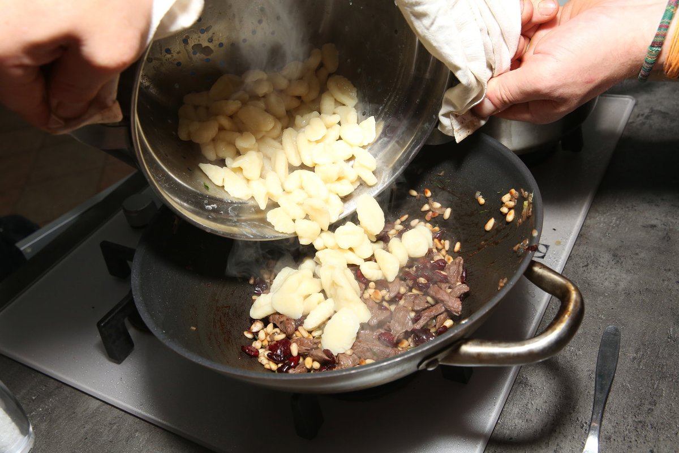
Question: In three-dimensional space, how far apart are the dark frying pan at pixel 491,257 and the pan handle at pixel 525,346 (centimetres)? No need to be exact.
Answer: roughly 14 centimetres

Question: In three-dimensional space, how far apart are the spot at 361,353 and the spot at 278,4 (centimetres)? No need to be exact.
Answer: roughly 27 centimetres

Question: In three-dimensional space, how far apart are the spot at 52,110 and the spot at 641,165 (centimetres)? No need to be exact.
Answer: roughly 53 centimetres

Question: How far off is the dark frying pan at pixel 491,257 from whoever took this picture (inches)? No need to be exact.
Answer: roughly 24 inches

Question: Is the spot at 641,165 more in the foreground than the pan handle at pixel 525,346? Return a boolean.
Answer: false

